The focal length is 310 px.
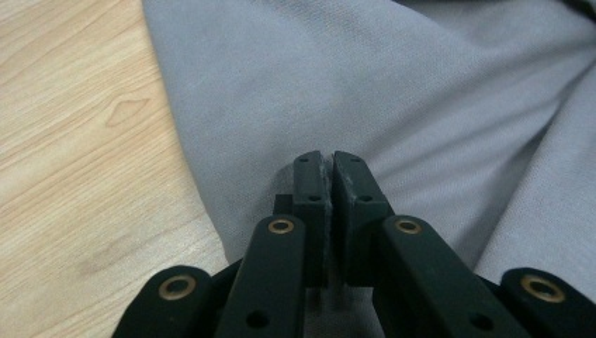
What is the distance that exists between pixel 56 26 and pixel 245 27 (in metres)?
0.117

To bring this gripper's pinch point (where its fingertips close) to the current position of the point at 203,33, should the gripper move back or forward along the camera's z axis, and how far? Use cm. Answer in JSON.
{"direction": "forward", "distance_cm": 3.4}

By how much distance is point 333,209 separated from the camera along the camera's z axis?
0.301 ft

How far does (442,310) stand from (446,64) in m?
0.092

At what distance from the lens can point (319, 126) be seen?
4.16 inches

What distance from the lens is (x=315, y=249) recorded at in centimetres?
7.8

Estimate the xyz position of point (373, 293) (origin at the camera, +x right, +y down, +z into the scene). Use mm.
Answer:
(19, 32, 78)

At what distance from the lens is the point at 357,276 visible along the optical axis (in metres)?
0.078

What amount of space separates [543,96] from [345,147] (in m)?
0.072

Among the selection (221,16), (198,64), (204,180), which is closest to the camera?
(204,180)

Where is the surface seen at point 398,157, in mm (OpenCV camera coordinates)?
(33, -4, 100)

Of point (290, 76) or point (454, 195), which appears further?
point (290, 76)

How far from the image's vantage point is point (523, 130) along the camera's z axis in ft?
0.333

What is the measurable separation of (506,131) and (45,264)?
0.173 m

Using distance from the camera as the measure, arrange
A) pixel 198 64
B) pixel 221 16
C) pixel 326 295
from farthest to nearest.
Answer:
pixel 221 16 > pixel 198 64 > pixel 326 295

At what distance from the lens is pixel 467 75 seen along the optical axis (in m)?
0.108

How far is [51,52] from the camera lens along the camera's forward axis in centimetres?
16.1

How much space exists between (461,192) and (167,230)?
10.4 centimetres

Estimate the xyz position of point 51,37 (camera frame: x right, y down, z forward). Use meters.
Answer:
(-0.135, -0.072, 0.166)

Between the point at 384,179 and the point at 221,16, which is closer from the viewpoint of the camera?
the point at 384,179

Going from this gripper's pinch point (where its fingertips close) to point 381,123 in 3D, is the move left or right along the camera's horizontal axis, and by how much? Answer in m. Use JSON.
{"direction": "right", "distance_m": 0.019}

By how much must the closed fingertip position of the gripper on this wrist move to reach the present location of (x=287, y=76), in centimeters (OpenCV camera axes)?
(-1.4, -4.3, 0.3)

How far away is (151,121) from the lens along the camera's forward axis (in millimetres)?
136

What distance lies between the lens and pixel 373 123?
0.340 feet

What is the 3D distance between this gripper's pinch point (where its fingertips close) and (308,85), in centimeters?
3.9

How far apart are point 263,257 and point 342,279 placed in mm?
30
